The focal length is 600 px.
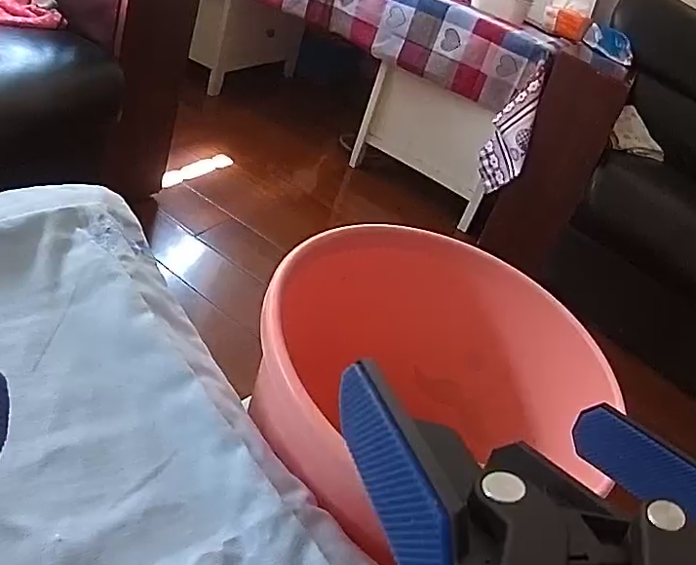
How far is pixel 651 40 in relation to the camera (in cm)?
149.5

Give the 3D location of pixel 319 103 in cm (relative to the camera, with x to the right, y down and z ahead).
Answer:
(-8.5, -60.6, 199.3)

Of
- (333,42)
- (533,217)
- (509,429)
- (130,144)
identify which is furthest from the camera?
(333,42)

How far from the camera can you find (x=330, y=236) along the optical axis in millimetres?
361

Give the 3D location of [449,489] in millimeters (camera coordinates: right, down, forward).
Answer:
(16, 30, 83)

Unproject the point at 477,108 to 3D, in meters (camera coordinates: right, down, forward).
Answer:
(0.333, -0.411, 1.416)

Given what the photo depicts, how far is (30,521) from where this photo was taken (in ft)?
0.675

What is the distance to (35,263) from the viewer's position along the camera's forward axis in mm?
306

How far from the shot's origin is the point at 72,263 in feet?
1.028

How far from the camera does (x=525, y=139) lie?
129.5 centimetres

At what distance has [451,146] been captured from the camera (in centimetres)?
151.1

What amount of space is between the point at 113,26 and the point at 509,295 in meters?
0.830

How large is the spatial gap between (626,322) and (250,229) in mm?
931

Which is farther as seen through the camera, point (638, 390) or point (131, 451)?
point (638, 390)

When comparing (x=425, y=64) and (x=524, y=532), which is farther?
(x=425, y=64)

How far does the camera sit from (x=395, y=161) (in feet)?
5.680

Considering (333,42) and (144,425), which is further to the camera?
(333,42)

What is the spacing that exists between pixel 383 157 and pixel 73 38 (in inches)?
39.24

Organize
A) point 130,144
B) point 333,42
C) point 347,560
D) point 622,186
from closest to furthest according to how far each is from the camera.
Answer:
1. point 347,560
2. point 130,144
3. point 622,186
4. point 333,42

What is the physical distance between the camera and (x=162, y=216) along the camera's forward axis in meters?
1.211

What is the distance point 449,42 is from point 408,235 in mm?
1106

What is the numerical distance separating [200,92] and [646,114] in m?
1.362

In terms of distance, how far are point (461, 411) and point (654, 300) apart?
106.6 centimetres
